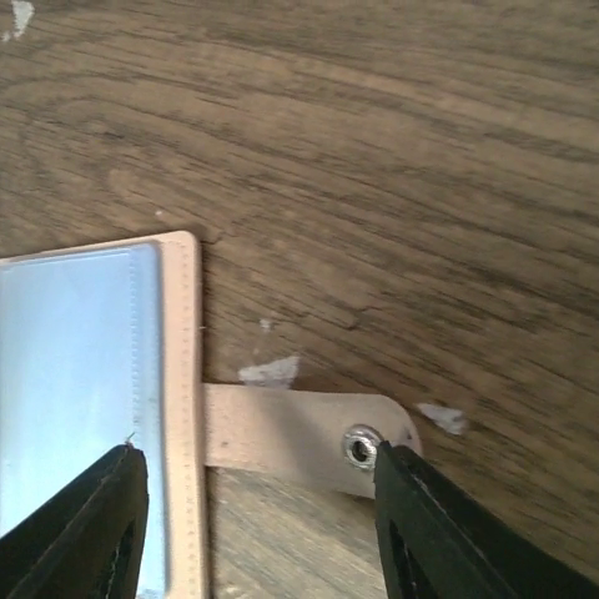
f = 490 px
Best lateral move for the gripper to clear the beige card holder at [313, 439]: left.
Shifting the small white scuff at [277, 374] onto where the beige card holder at [313, 439] is means going, along the camera's axes, 0.009 meters right, 0.015 meters down and 0.005 meters back.
